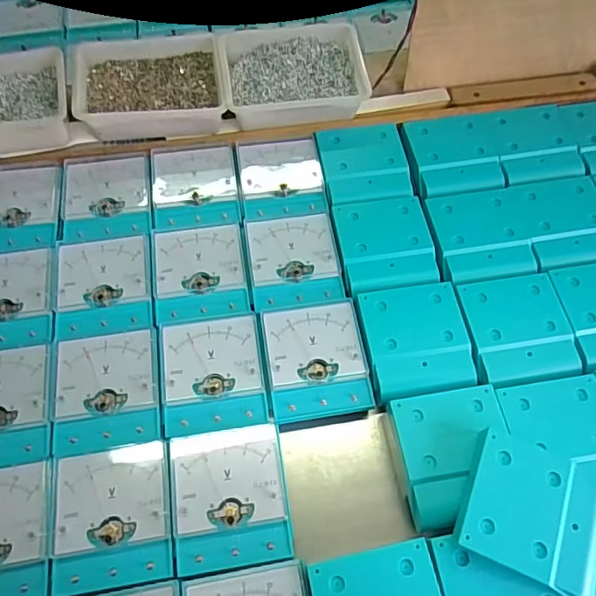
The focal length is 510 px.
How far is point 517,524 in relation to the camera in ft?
1.33

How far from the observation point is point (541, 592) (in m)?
0.40

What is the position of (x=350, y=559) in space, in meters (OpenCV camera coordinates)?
(0.044, 0.217, 0.419)

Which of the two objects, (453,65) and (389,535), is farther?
(453,65)

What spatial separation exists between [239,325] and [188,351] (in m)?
0.06

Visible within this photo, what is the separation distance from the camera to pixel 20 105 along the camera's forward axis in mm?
591

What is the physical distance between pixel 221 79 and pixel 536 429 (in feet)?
1.65

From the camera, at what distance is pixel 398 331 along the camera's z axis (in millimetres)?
509

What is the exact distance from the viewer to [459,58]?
0.63 meters

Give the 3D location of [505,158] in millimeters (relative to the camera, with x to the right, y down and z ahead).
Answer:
(248, -166, 603)

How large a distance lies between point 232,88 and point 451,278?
13.08 inches

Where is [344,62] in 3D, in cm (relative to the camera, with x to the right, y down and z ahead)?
(5.7, -28.8, 61.8)

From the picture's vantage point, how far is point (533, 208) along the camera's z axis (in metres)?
0.57

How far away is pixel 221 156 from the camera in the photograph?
0.61 meters

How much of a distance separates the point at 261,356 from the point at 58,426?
0.20 metres

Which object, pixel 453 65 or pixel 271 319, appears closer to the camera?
pixel 271 319

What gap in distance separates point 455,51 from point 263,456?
1.724ft

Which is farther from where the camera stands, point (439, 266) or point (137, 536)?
point (439, 266)

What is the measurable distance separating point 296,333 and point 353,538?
0.650ft

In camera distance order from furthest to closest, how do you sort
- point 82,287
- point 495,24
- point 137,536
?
point 495,24
point 82,287
point 137,536

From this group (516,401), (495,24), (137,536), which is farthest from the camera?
(495,24)

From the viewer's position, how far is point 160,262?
1.788 feet

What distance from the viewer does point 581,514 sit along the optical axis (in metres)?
0.41
